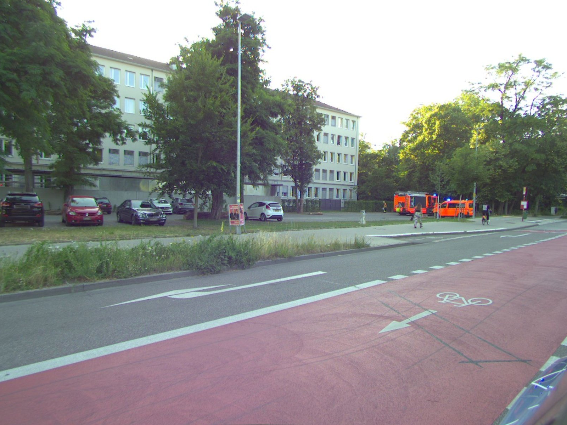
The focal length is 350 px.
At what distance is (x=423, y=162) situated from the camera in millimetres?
62843

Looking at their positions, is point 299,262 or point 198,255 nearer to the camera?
point 198,255

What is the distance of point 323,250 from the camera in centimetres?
1100

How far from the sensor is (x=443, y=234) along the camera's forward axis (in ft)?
62.5

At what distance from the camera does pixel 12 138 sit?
14.7m

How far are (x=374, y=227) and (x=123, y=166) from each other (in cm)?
3435

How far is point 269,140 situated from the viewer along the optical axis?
73.8ft

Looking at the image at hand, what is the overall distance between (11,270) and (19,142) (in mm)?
11005

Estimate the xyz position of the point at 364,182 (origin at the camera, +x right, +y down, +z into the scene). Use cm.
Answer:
(1737, -617, 7767)

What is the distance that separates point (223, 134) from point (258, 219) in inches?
395

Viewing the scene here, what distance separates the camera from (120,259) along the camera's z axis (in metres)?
7.01

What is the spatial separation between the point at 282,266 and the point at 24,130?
12.3 metres

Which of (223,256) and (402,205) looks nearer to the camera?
(223,256)

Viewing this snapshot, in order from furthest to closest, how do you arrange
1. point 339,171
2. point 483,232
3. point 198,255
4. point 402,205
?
point 339,171 > point 402,205 > point 483,232 > point 198,255

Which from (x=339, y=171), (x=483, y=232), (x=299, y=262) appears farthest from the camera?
(x=339, y=171)

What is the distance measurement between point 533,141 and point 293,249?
164ft

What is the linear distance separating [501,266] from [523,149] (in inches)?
1822

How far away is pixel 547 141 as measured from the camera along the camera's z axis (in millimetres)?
47979

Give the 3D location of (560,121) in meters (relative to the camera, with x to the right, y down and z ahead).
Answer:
(36.18, -11.50, 48.43)

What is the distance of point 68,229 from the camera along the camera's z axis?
14.5 meters

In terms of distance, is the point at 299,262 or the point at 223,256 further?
the point at 299,262

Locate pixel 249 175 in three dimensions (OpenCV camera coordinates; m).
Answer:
(-2.74, -2.83, 28.04)

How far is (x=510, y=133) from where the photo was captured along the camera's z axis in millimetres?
47084
